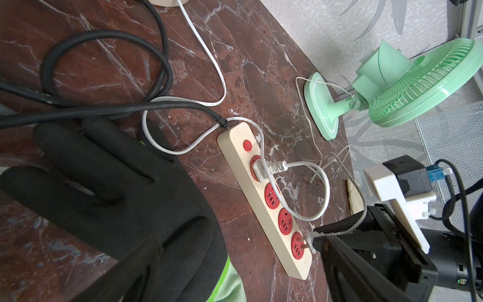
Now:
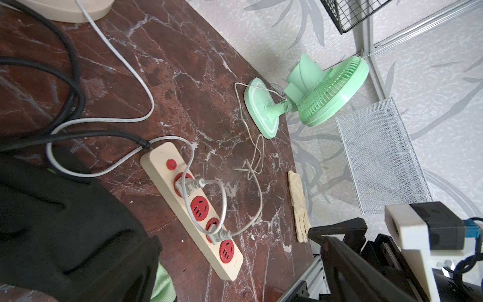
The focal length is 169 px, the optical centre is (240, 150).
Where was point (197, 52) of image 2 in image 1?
[262, 43]
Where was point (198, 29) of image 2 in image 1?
[263, 20]
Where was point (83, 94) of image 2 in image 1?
[171, 72]
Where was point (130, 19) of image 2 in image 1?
[207, 6]
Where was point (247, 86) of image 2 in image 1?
[307, 80]
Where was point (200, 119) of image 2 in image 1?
[265, 111]
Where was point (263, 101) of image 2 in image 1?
[323, 97]
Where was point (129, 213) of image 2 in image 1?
[204, 200]
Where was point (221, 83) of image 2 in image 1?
[283, 75]
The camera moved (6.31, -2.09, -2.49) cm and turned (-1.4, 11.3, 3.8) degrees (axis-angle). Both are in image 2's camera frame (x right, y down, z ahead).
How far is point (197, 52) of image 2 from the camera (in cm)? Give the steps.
Match in image 1: (262, 43)
Lens distortion: small, but non-square pixels can throw off triangulation
Depth ≈ 41.7 cm
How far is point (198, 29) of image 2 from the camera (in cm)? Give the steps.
Match in image 1: (263, 20)
Lens distortion: small, but non-square pixels can throw off triangulation
Depth ≈ 44.6 cm
